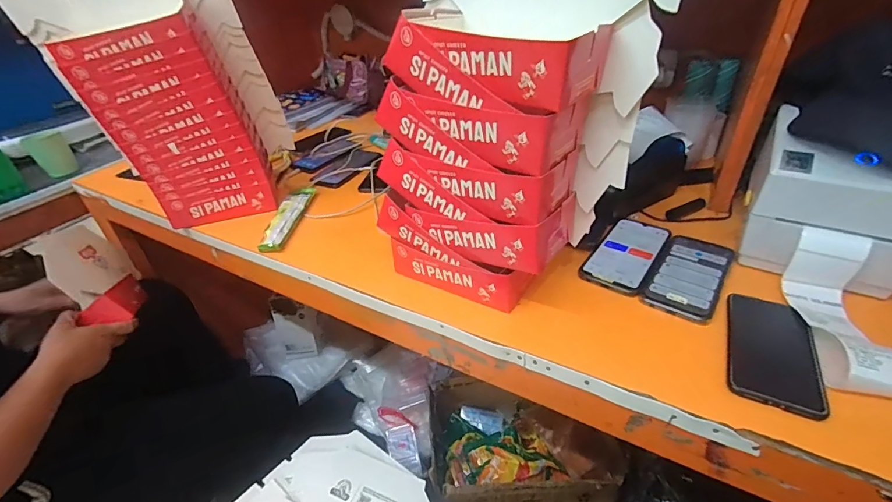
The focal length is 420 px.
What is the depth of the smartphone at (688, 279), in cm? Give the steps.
Edges: (701, 240), (673, 314)
True span parallel to the image plane: about 10.3 cm
Span in pixels = sqrt((701 - 673)^2 + (314 - 240)^2) = 79 px
Distance = focal length * true span / span in pixels = 420 * 10.3 / 79 = 54.8 cm
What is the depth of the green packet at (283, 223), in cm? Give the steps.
Edges: (304, 188), (266, 252)
True span parallel to the image plane: about 13.2 cm
Span in pixels = sqrt((304 - 266)^2 + (252 - 188)^2) = 74 px
Distance = focal length * true span / span in pixels = 420 * 13.2 / 74 = 74.9 cm
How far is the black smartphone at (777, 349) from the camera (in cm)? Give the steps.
Edges: (729, 295), (825, 419)
True span parallel to the image plane: about 16.3 cm
Span in pixels = sqrt((825 - 729)^2 + (419 - 295)^2) = 157 px
Distance = focal length * true span / span in pixels = 420 * 16.3 / 157 = 43.6 cm
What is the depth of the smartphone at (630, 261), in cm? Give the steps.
Edges: (643, 223), (606, 287)
True span parallel to the image plane: about 10.5 cm
Span in pixels = sqrt((643 - 606)^2 + (287 - 223)^2) = 74 px
Distance = focal length * true span / span in pixels = 420 * 10.5 / 74 = 59.6 cm
